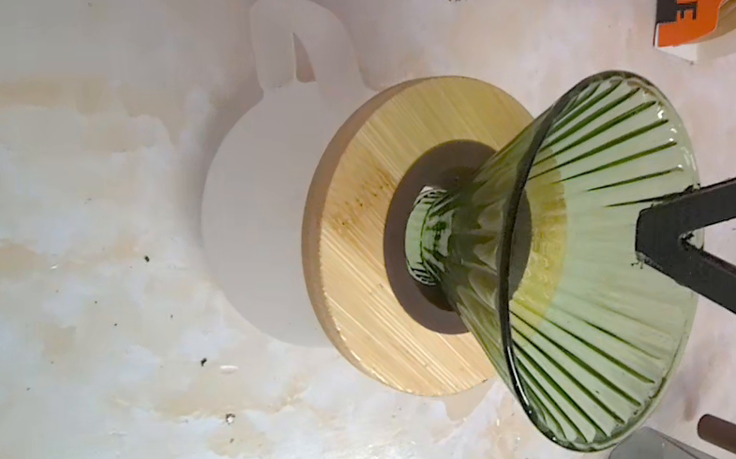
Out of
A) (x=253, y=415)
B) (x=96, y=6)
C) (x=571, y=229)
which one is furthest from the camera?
(x=253, y=415)

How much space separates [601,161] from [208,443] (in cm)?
19.0

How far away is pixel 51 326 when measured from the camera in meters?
0.254

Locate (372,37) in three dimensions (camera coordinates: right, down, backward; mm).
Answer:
(6, -81, -298)

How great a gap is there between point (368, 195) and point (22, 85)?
12.1 centimetres

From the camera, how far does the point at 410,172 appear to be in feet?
0.651

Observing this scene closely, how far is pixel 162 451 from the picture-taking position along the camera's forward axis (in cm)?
27.5

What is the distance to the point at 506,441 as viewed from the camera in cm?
36.2

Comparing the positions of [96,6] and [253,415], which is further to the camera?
[253,415]

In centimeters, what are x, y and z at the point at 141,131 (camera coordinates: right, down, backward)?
(-7.4, -3.3, -26.1)

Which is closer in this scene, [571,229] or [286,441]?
[571,229]

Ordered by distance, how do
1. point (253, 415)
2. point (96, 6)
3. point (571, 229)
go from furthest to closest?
point (253, 415)
point (96, 6)
point (571, 229)

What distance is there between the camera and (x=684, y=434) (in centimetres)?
45.4

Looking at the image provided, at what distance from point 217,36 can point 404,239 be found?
0.119m

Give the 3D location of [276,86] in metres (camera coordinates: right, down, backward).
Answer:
(-0.032, -0.053, -0.273)

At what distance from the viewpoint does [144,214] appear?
10.38 inches

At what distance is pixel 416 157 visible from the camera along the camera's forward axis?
0.652ft

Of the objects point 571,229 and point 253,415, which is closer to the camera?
point 571,229

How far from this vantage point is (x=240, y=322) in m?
0.284

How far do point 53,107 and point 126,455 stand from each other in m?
0.118

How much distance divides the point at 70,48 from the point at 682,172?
0.205 metres

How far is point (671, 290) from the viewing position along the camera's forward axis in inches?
7.42

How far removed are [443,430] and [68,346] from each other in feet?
0.558
